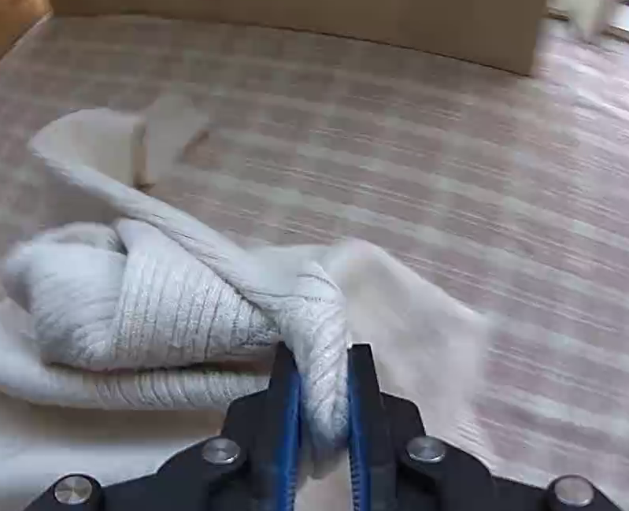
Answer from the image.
1. Pixel [567, 402] and pixel [396, 104]: which is further from the camera?
Pixel [396, 104]
2. Please tell me the depth of pixel [599, 319] as seen from the camera. In inches, please.
8.9 inches
3. Has pixel [441, 221] got more than 8 inches of space between it and the camera? (Y/N)
Y
4. Would you say pixel [464, 199] sits under 4.3 inches away from the camera? (Y/N)
N
5. In this picture, how far from the camera is pixel [218, 496] (inches)?
2.9 inches
